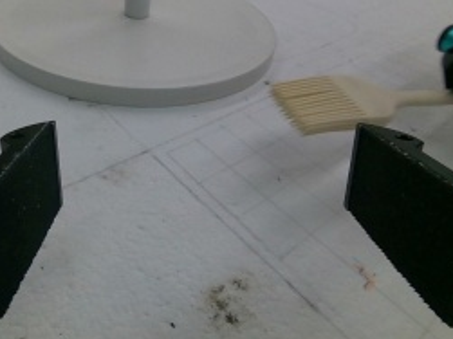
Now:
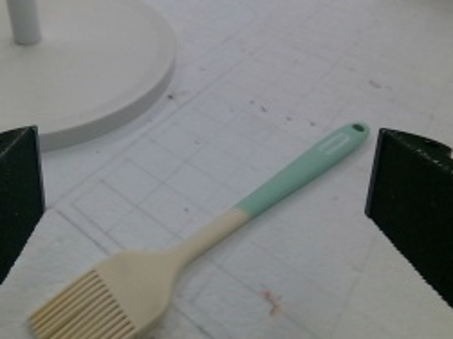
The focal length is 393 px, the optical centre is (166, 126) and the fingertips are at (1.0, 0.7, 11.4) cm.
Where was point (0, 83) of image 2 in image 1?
[110, 45]
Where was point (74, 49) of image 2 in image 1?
[179, 28]
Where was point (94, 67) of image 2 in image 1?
[197, 45]
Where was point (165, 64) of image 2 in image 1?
[264, 51]
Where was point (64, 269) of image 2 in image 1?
[154, 204]
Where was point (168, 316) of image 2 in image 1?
[256, 265]
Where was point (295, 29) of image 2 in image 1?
[396, 46]
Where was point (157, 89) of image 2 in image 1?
[255, 72]
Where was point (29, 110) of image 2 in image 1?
[135, 69]
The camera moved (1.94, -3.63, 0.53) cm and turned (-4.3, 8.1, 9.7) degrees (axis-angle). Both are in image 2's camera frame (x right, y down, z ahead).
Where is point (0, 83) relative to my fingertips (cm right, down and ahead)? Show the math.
Match in image 1: (110, 45)
Lens distortion: small
Without the rotation = (110, 45) rotated by (4.3, -8.1, -9.7) degrees = (34, 27)
Shift in y = 27 − 83 = -56 px
Pixels from centre = 27 − 126 = -99 px
Depth = (focal length × move down − pixels from centre × move ahead) ÷ shift = (393 × (-3.63) − (-99) × 0.53) ÷ (-56) = (-1426.59 − (-52.47)) ÷ (-56) = -1374.12 ÷ (-56) = 24.5 cm
Right of the camera = (x − centre x) × depth ÷ focal length = (0 − 166) × 24.5 ÷ 393 = -10.3 cm
Down from the camera = (y − centre y) × depth ÷ focal length = (83 − 126) × 24.5 ÷ 393 = -2.7 cm
Offset = (right, down, depth) − fingertips = (-10.3, -2.7, 24.5) − (1.0, 0.7, 11.4) = (-11.3, -3.4, 13.1) cm
Between the fingers? no
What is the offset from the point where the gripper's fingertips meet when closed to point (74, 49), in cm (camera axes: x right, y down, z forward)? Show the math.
Match in image 1: (179, 28)
Lens distortion: small
Without the rotation = (179, 28) rotated by (4.3, -8.1, -9.7) degrees = (103, -1)
Shift in y = -1 − 49 = -50 px
Pixels from centre = -1 − 126 = -127 px
Depth = (focal length × move down − pixels from centre × move ahead) ÷ shift = (393 × (-3.63) − (-127) × 0.53) ÷ (-50) = (-1426.59 − (-67.31)) ÷ (-50) = -1359.28 ÷ (-50) = 27.2 cm
Right of the camera = (x − centre x) × depth ÷ focal length = (74 − 166) × 27.2 ÷ 393 = -6.4 cm
Down from the camera = (y − centre y) × depth ÷ focal length = (49 − 126) × 27.2 ÷ 393 = -5.3 cm
Offset = (right, down, depth) − fingertips = (-6.4, -5.3, 27.2) − (1.0, 0.7, 11.4) = (-7.4, -6.0, 15.8) cm
Between the fingers? no
